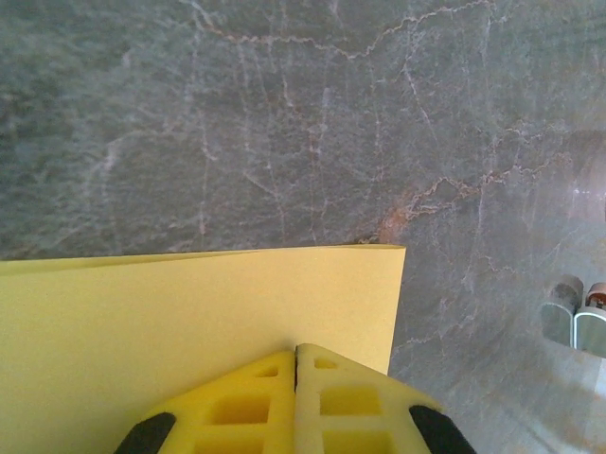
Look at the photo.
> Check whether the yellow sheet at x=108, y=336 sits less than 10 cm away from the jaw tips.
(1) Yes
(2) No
(1)
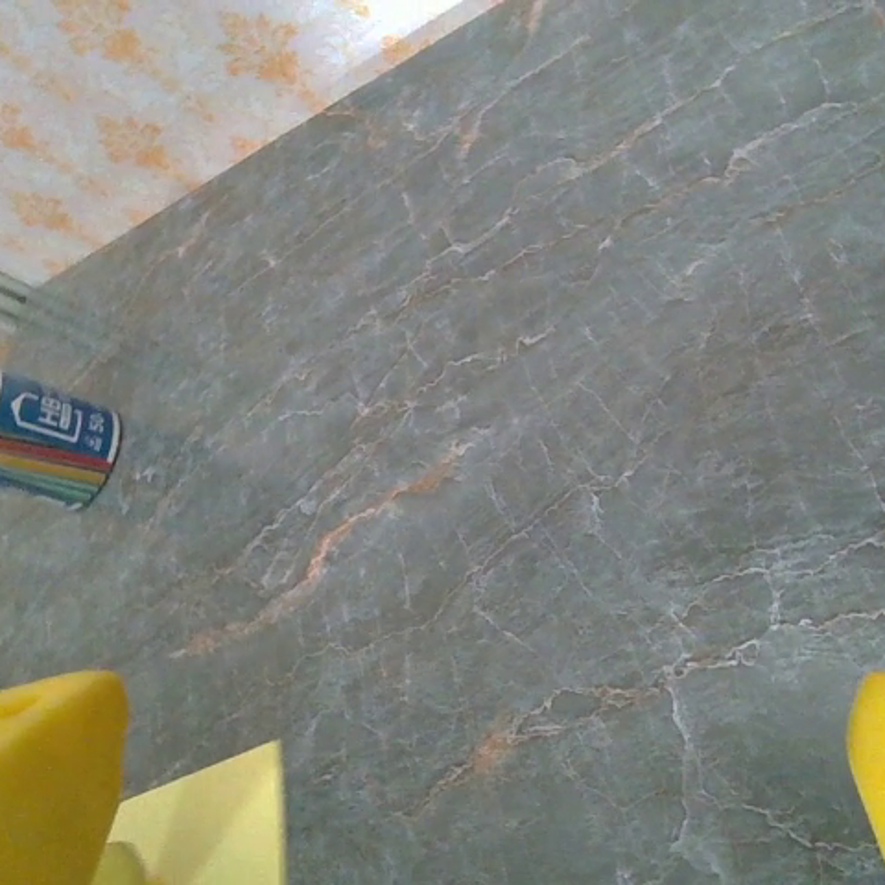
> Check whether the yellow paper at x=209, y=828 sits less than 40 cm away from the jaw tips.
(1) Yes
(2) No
(1)
